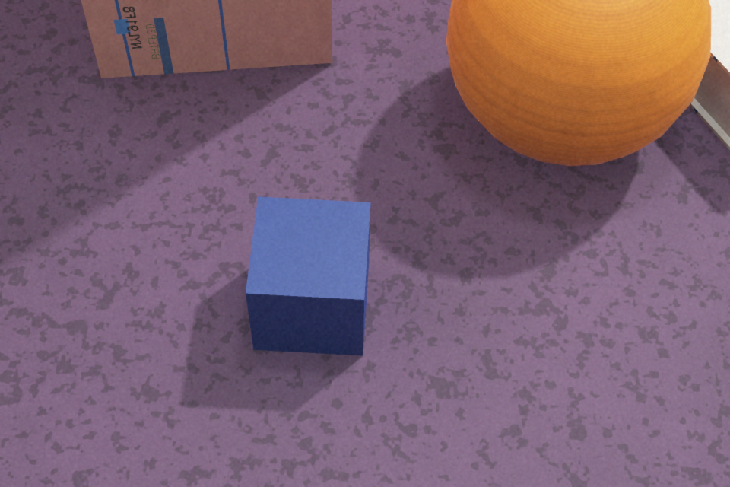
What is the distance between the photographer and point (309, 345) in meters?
0.276

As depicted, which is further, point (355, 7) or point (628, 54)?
point (355, 7)

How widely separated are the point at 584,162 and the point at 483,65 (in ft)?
0.119

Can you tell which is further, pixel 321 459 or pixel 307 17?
pixel 307 17

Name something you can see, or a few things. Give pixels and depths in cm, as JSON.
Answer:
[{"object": "block", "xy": [309, 275], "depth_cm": 26.0}]

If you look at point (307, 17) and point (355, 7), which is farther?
point (355, 7)

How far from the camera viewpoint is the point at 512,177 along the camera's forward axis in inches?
12.10

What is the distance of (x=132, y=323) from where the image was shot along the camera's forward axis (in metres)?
0.283

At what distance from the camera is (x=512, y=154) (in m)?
0.312

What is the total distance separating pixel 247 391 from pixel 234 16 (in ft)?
0.325

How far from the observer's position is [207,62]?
1.057ft

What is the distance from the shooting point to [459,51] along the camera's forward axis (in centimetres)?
28.5

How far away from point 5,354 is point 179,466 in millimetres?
51

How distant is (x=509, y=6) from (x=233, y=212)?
86 mm

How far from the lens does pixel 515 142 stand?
288 mm

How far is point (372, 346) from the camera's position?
28.0 cm

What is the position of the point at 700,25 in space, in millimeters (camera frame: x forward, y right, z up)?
(275, 77, 50)

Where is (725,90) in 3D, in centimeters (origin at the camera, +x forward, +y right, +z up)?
(30.8, 9.3, 3.9)
